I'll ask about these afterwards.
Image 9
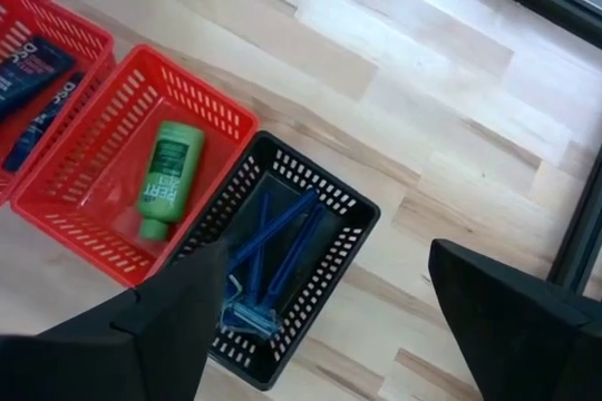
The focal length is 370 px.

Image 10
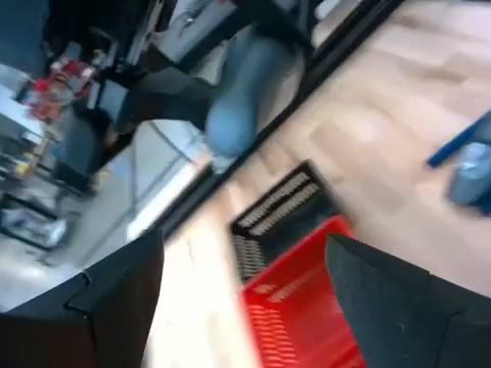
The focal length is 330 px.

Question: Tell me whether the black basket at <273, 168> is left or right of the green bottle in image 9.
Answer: right

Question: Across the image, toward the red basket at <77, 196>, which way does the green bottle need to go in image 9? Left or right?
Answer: left

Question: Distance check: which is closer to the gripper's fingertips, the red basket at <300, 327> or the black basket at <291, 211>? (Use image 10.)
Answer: red basket

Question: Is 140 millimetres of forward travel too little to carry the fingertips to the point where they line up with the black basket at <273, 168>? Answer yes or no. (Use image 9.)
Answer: Yes

